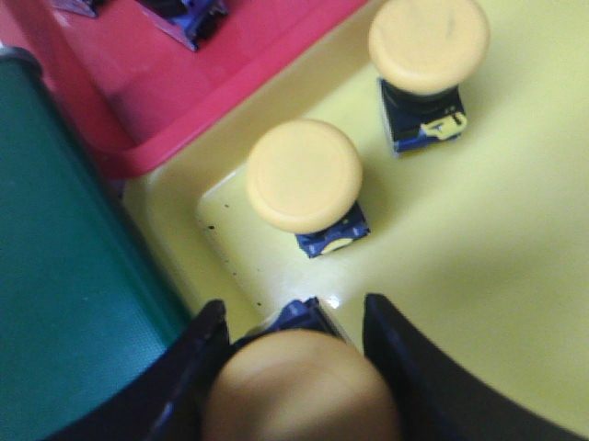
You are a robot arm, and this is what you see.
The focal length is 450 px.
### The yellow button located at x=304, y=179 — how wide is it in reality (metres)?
0.04 metres wide.

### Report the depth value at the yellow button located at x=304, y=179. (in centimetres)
15 centimetres, roughly.

